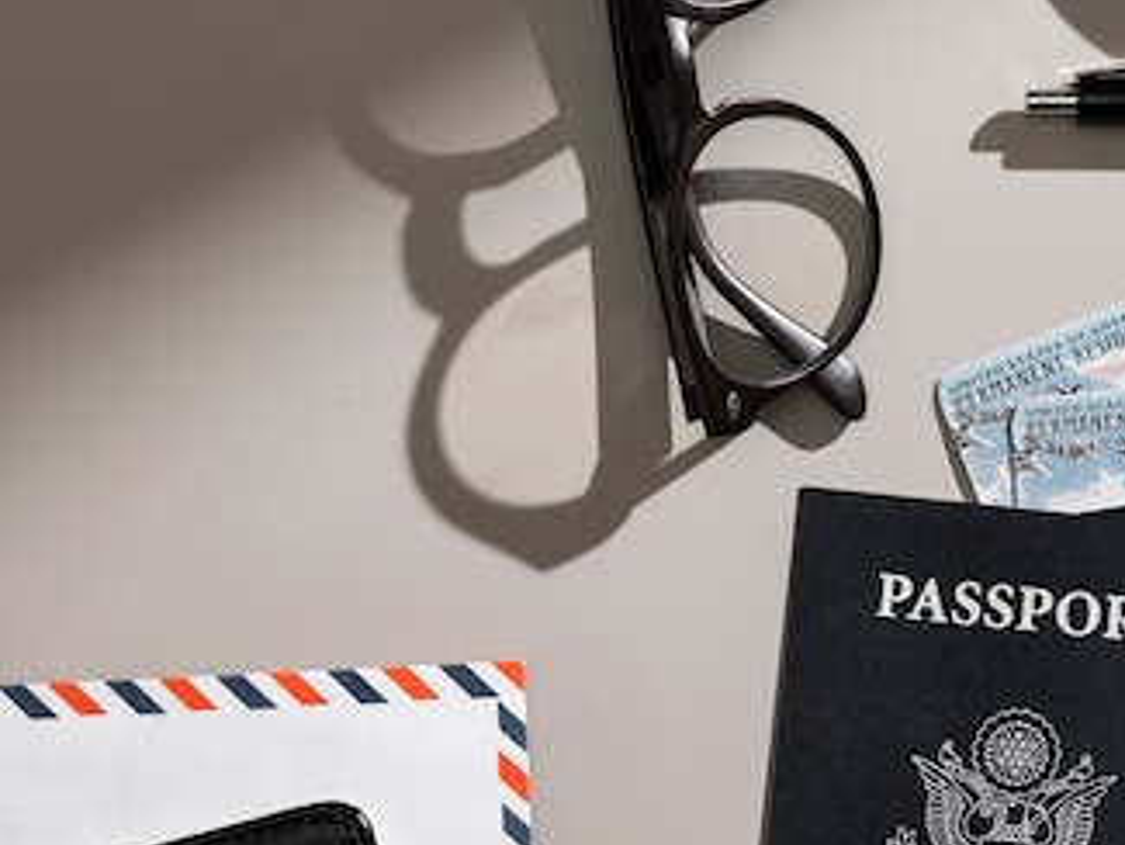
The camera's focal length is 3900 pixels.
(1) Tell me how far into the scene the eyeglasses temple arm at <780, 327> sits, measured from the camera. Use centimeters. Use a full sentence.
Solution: Relative to the camera, the eyeglasses temple arm at <780, 327> sits at a depth of 69.3 centimeters.
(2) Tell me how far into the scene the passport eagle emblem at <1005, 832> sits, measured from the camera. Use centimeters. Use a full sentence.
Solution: Relative to the camera, the passport eagle emblem at <1005, 832> sits at a depth of 69.5 centimeters.
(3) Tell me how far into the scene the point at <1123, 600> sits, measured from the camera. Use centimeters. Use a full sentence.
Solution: Relative to the camera, the point at <1123, 600> sits at a depth of 69.8 centimeters.
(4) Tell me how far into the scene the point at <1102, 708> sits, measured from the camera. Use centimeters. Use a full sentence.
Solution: Relative to the camera, the point at <1102, 708> sits at a depth of 69.7 centimeters.
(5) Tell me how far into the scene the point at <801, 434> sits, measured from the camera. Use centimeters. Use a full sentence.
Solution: Relative to the camera, the point at <801, 434> sits at a depth of 69.7 centimeters.
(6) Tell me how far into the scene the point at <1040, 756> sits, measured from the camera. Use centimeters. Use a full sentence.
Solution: Relative to the camera, the point at <1040, 756> sits at a depth of 69.6 centimeters.
